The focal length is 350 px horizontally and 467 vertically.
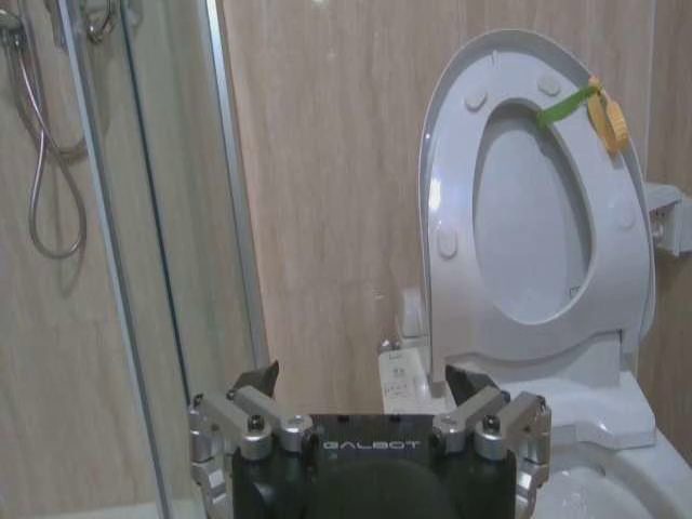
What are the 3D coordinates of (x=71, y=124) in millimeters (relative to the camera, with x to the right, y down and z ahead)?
(-678, -257, 869)

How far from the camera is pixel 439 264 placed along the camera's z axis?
23.52 inches

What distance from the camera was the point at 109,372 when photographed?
950mm

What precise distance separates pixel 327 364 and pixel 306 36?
642 mm

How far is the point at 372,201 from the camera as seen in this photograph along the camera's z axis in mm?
930

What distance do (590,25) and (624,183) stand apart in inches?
16.35

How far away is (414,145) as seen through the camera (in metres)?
0.91

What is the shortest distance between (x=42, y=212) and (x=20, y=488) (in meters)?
0.58

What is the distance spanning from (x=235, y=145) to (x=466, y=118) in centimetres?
56.5

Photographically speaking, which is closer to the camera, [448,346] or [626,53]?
[448,346]

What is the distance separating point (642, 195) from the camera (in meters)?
0.59

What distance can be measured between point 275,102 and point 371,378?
607mm

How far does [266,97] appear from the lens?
0.91 m

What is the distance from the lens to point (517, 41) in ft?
2.15

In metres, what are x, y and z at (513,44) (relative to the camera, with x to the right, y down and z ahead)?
(0.314, -0.309, 0.659)

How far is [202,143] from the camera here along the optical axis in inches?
33.28

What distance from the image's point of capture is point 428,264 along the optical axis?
23.43 inches

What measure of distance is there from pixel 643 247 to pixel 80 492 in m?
1.39

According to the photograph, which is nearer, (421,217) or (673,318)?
(421,217)

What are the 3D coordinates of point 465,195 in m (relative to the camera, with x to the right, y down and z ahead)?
(0.206, -0.089, 0.610)
